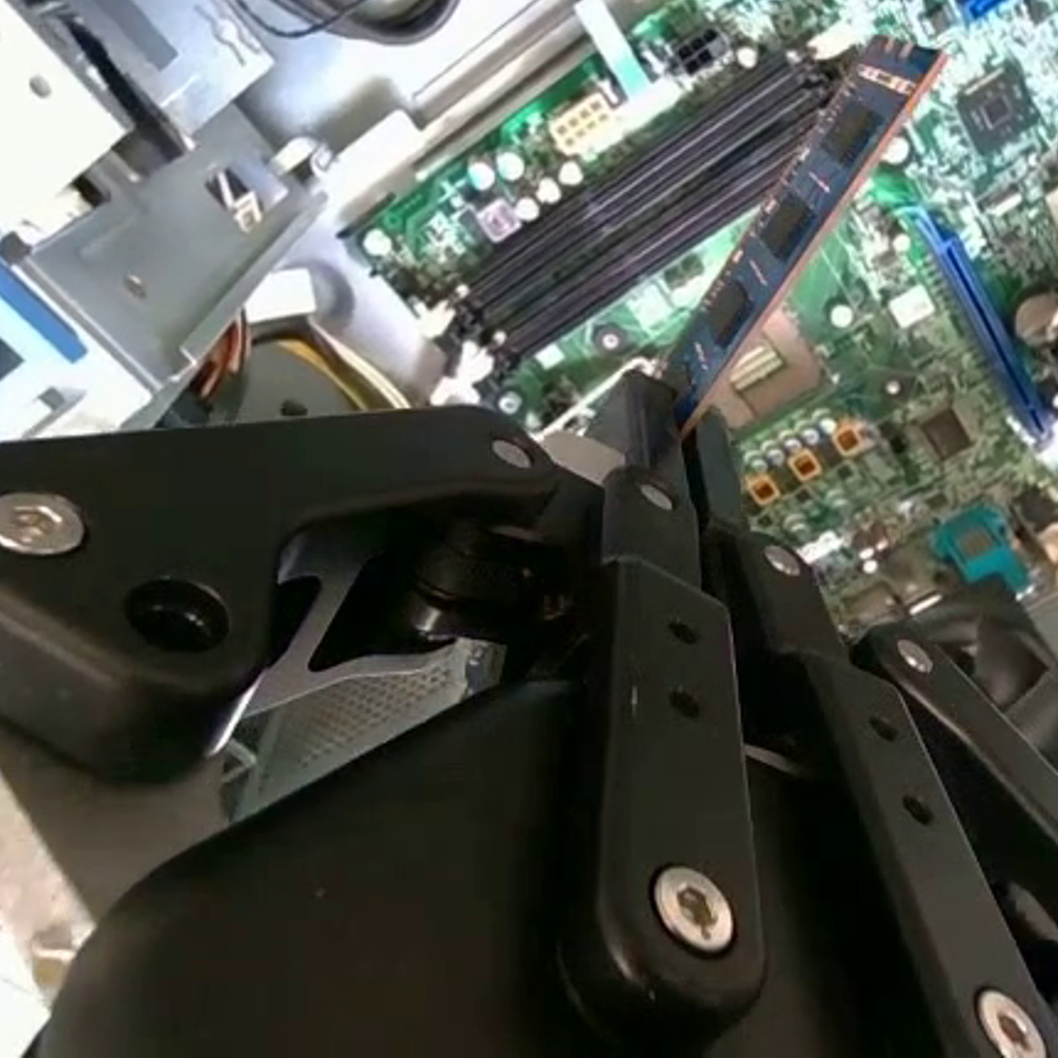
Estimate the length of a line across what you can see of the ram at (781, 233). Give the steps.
Physical size ≈ 6.1 cm
Edges: (677, 384), (912, 44)
Size in the image = sqrt((912 - 677)^2 + (384 - 44)^2) = 413 px
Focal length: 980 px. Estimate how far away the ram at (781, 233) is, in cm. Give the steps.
Depth = focal length * physical size / size in the image = 980 * 6.1 / 413 = 14.5 cm
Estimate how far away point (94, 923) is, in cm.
5.7
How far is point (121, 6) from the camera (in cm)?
24.7
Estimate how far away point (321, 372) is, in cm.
35.3
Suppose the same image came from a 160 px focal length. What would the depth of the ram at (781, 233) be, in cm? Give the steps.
Depth = focal length * physical size / size in the image = 160 * 6.1 / 413 = 2.4 cm
